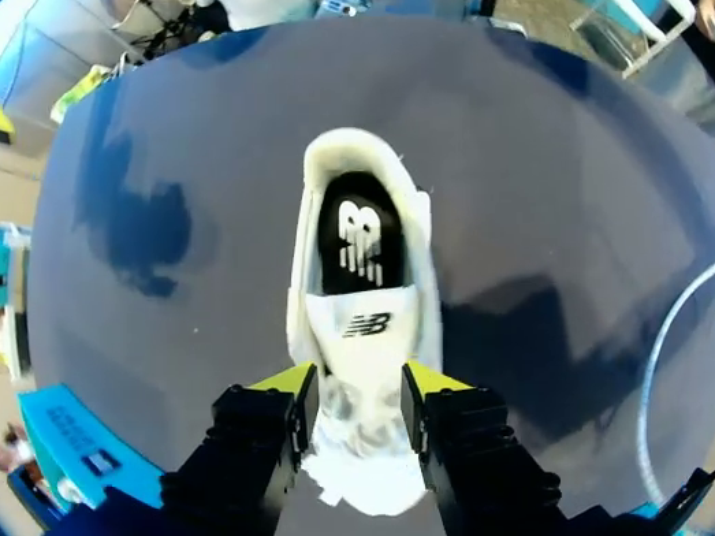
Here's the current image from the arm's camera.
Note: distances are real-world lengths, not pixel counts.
Prompt: Between the spot at <167, 92> and the spot at <157, 439>, what's the distance?
Response: 49.0cm

Prompt: How far off is the spot at <167, 92> from whoever took this picture?
Response: 29.7cm

Prompt: How far off is the spot at <327, 218> from whoever took this picture?
Response: 20.2cm

Prompt: Distance of the spot at <205, 172> from the lens?
Response: 27.2cm

Prompt: Roughly how far is the spot at <520, 96> from the spot at <205, 172> in the actual scene?
Response: 34.6cm

Prompt: Straight-line distance, the spot at <315, 130> to the spot at <306, 322>?
Response: 19.2cm

Prompt: Work out how far the spot at <315, 130> is from the camera's viewpoint.
Response: 25.5cm

Prompt: which one is more distant the spot at <306, 322> or the spot at <157, 439>
Response: The spot at <157, 439>

